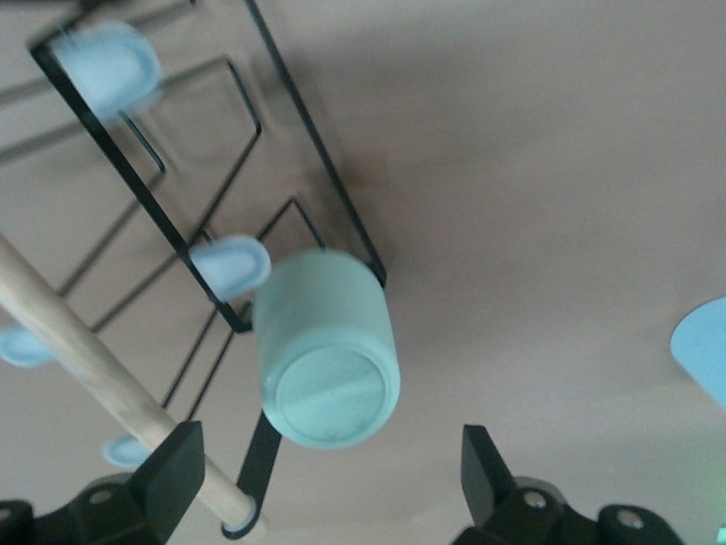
Compare the depth of pixel column 438, row 445 and the cup; which is closer to the camera? If it isn't there, say none. The cup.
Given pixel column 461, row 380 and pixel column 504, row 265, return the one closer to the camera. Pixel column 504, row 265.
Report the depth value at the wooden rod @ column 103, row 363. If it isn't there, say none. Roughly 0.154 m.
